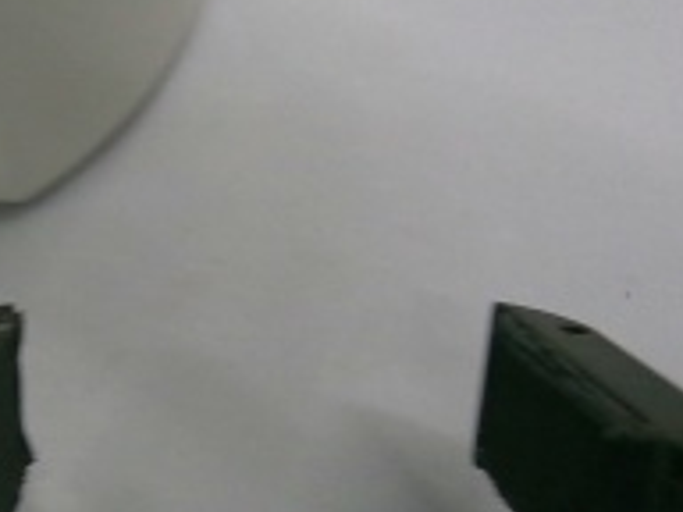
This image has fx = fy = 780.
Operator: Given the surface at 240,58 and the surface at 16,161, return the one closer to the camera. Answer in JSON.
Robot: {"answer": "surface at 16,161"}
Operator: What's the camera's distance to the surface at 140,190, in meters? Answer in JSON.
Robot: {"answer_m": 0.141}
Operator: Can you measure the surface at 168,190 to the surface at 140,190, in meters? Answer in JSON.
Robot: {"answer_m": 0.005}
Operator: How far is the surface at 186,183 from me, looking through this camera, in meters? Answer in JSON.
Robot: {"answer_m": 0.144}
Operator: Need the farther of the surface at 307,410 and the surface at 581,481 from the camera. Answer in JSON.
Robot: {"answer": "surface at 307,410"}
